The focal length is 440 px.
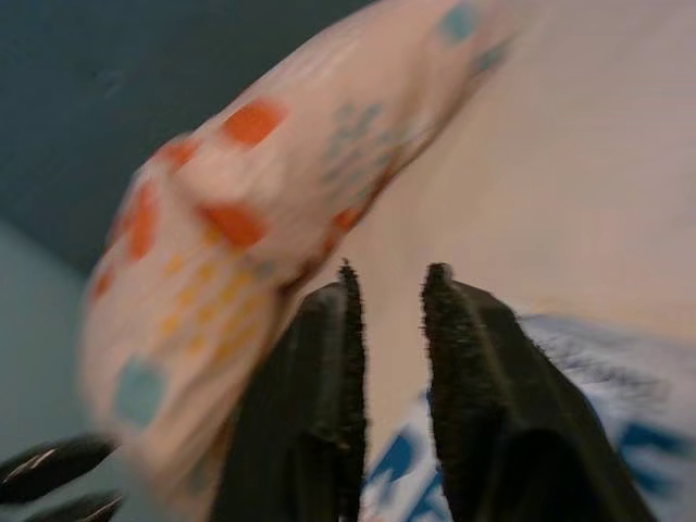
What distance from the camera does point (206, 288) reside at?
38.4 centimetres

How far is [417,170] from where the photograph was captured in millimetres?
460

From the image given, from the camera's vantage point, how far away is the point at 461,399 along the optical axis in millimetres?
71

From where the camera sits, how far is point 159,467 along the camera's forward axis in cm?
34.0

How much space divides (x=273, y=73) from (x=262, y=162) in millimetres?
140

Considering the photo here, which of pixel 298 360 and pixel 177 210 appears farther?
pixel 177 210

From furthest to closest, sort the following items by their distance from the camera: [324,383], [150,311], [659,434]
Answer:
[150,311] > [659,434] > [324,383]

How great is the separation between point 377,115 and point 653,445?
1.211 feet

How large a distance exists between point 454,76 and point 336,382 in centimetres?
48.2

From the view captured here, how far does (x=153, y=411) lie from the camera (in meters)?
0.342

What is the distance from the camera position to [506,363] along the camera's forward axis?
68 mm

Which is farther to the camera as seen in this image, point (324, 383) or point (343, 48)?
point (343, 48)

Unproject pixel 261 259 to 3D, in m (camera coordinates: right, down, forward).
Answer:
(-0.085, 0.001, 0.431)

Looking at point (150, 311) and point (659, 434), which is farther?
point (150, 311)

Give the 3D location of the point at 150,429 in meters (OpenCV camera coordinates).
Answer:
(-0.153, 0.132, 0.339)

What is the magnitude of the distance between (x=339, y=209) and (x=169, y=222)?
17.4 cm

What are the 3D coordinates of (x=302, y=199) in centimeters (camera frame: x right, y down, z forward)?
(-4.5, -5.8, 43.8)

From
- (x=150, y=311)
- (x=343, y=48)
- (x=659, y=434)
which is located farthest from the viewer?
(x=343, y=48)

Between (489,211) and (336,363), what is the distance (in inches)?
11.36

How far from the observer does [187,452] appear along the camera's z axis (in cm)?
36.2

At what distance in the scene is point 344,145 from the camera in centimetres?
44.4

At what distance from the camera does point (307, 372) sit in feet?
0.225

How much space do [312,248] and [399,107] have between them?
176 millimetres
